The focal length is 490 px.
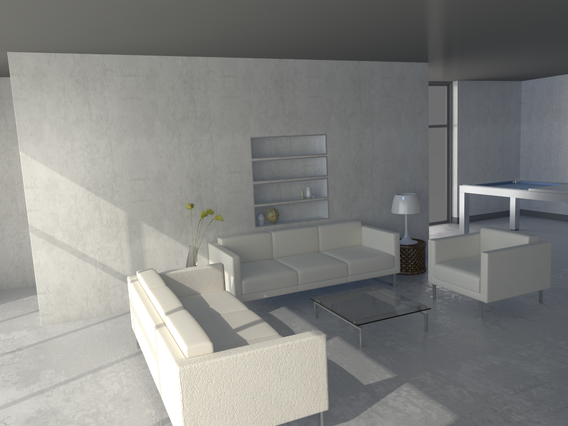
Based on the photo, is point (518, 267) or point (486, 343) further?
point (518, 267)

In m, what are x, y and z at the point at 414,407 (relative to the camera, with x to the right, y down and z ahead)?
(0.78, 1.17, 2.95)

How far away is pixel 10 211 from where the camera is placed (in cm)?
588

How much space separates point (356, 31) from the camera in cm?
413

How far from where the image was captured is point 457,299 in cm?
483

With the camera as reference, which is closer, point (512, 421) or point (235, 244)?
point (512, 421)

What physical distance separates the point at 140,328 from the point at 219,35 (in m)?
2.39

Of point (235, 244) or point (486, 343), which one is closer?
point (486, 343)

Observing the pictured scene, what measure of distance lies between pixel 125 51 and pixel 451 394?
3912mm

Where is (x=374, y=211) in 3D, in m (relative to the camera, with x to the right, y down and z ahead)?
(1.11, -0.02, 6.07)

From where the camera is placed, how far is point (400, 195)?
226 inches

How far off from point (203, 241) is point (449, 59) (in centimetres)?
367

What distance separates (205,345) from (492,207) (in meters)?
7.96

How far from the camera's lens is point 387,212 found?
615 centimetres

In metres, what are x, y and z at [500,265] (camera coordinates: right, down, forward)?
(1.87, 0.45, 4.24)

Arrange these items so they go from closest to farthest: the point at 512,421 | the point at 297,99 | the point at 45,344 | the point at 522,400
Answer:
1. the point at 512,421
2. the point at 522,400
3. the point at 45,344
4. the point at 297,99

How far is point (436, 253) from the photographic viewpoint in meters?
4.79

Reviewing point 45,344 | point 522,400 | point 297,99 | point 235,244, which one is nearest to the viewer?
point 522,400

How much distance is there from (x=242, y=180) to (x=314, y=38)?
169 cm

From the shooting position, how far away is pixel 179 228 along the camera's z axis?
509 cm

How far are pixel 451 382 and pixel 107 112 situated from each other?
376cm

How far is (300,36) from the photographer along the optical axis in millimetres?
4222

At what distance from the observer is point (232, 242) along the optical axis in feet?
16.7
